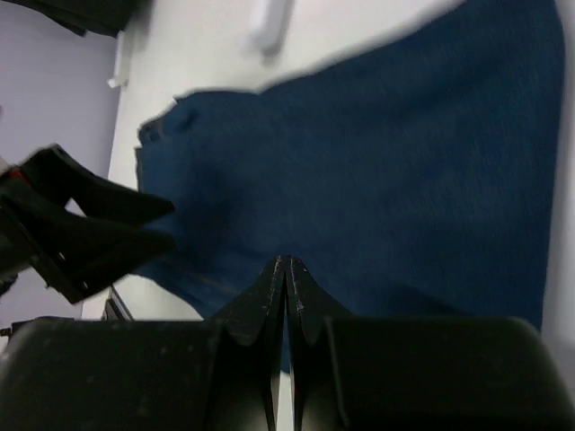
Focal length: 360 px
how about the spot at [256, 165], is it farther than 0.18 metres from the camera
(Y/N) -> Y
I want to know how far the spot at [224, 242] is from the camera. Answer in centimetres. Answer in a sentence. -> In this image, the depth of the spot at [224, 242] is roughly 31.7 centimetres.
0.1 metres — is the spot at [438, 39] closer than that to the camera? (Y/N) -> N
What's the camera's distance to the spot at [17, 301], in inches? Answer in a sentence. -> From the viewpoint of this photo, the spot at [17, 301] is 28.6 inches away.
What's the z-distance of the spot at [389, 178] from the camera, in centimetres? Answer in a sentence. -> The distance from the camera to the spot at [389, 178] is 20.1 centimetres.
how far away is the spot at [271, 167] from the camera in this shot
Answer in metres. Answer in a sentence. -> The spot at [271, 167] has a depth from the camera of 0.282 metres.
